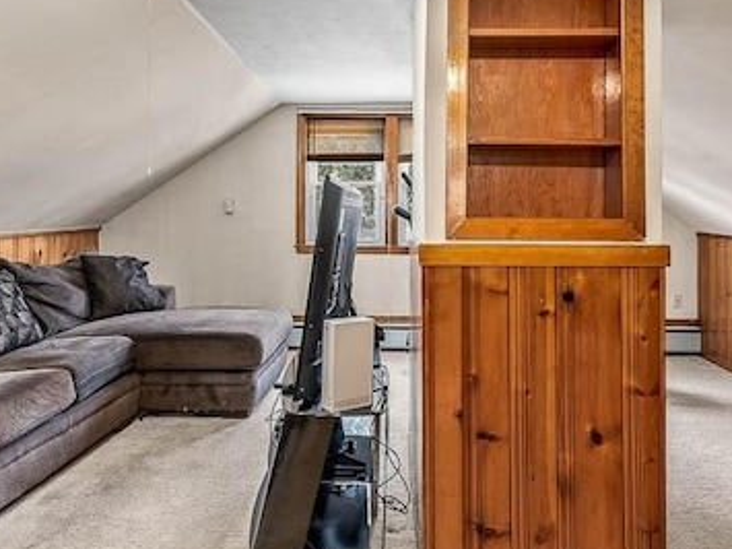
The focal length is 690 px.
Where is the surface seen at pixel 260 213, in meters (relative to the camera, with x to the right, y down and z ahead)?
(-0.87, -0.51, 5.71)

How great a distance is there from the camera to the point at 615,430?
1.91 metres

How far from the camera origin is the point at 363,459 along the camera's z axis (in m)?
2.64

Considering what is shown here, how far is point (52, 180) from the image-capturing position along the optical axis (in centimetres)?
400

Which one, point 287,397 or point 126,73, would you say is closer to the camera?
point 287,397

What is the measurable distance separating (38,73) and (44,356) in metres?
1.25

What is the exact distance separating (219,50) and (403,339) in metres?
2.75

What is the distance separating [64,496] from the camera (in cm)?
273

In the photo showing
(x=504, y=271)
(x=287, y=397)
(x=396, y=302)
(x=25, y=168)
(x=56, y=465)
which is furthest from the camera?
(x=396, y=302)

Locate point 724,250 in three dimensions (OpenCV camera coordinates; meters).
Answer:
(2.57, -0.17, 4.93)

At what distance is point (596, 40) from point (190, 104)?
2819mm

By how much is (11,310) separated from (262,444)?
143 centimetres

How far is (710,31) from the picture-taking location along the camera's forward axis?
2.52 metres

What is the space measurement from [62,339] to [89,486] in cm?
107

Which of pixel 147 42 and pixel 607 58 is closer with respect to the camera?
pixel 607 58

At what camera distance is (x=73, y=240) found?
530 centimetres

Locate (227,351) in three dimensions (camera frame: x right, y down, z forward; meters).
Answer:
(-0.76, 0.42, 3.83)

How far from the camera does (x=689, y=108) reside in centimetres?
320

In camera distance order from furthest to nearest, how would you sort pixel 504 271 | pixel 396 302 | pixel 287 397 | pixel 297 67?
pixel 396 302 → pixel 297 67 → pixel 287 397 → pixel 504 271

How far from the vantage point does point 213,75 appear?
4029 millimetres

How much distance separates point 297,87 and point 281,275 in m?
1.57

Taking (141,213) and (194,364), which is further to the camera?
(141,213)

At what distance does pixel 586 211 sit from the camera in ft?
7.05
